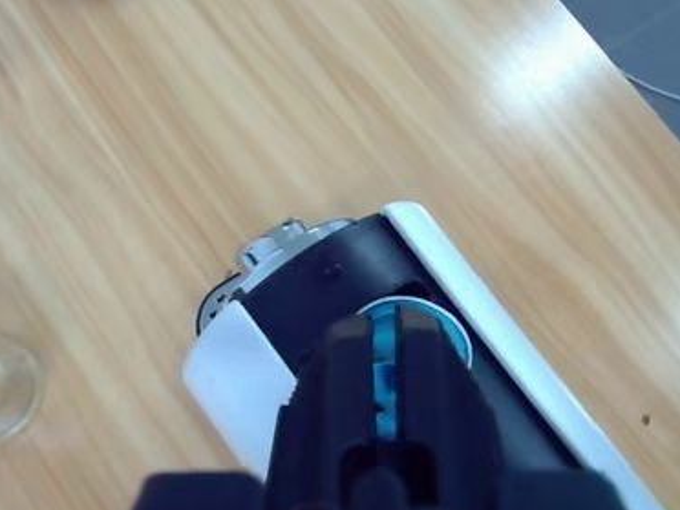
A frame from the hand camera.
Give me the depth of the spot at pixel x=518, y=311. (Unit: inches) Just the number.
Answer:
15.3
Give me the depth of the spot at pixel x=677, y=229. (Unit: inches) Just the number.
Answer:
16.8
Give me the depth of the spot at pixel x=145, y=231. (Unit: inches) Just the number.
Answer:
15.3
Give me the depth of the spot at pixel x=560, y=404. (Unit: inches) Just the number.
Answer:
6.1
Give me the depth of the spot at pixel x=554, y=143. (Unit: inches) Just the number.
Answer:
17.6
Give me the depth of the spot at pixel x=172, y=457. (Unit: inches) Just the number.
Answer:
13.0
